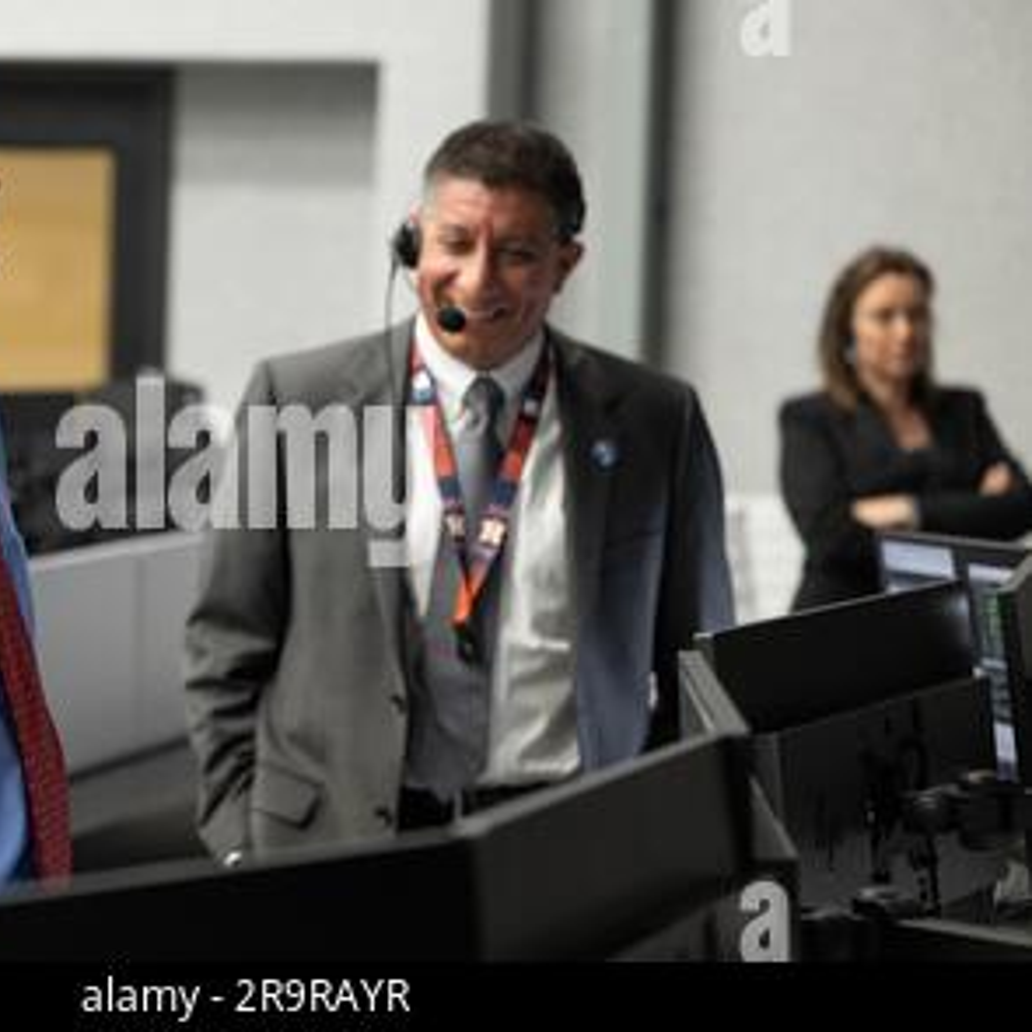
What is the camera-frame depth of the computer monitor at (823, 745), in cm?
467.2
